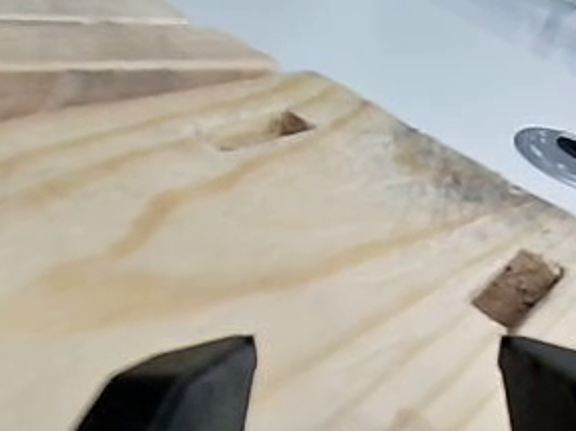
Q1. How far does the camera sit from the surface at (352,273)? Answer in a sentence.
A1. The surface at (352,273) is at a depth of 128 mm.

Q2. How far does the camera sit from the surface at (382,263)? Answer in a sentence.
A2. The surface at (382,263) is at a depth of 133 mm.

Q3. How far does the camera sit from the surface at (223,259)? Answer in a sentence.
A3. The surface at (223,259) is at a depth of 124 mm.

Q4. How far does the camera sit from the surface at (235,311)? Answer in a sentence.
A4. The surface at (235,311) is at a depth of 111 mm.

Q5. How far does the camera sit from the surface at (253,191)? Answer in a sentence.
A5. The surface at (253,191) is at a depth of 148 mm.

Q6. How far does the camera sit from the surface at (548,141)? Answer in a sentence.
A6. The surface at (548,141) is at a depth of 284 mm.

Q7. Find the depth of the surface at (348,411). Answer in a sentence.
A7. In this image, the depth of the surface at (348,411) is roughly 96 mm.

